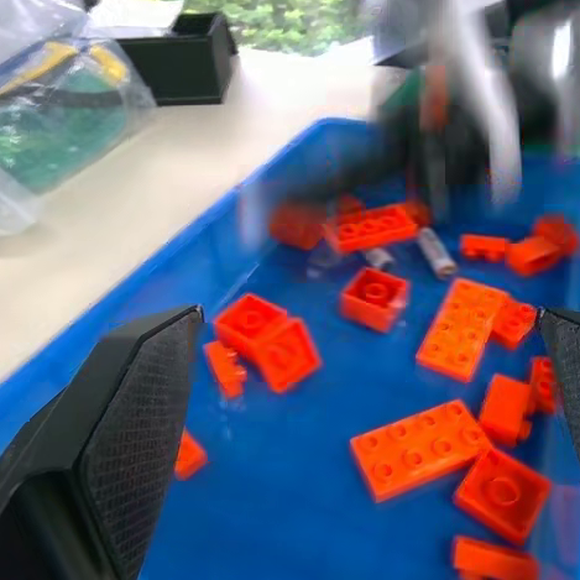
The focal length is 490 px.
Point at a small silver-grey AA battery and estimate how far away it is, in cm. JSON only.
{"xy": [443, 265], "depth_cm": 31.1}
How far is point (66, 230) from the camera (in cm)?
39.2
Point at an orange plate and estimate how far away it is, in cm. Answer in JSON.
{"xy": [429, 444], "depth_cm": 22.0}
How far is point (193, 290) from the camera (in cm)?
28.4
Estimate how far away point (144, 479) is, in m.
0.071
